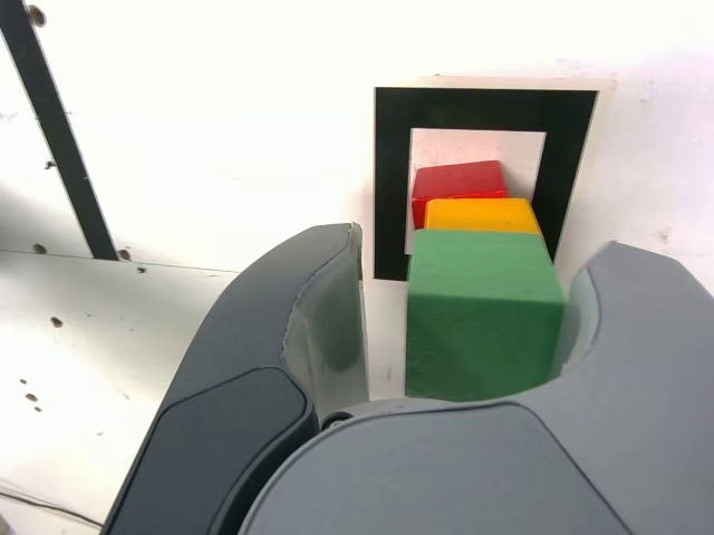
Along the camera's viewing axis, the red cube at (459,182) is 19.5 cm out.
Seen from the camera, of the spot at pixel (394,250) and the spot at pixel (179,27) the further one is the spot at pixel (394,250).
The distance between the camera and the spot at pixel (278,88) comes out to 21.0 cm.
The segment joining the spot at pixel (212,146) and the red cube at (459,182) has a length of 13.0 cm.
The spot at pixel (415,300) lies at roughly 11.7 cm from the camera.
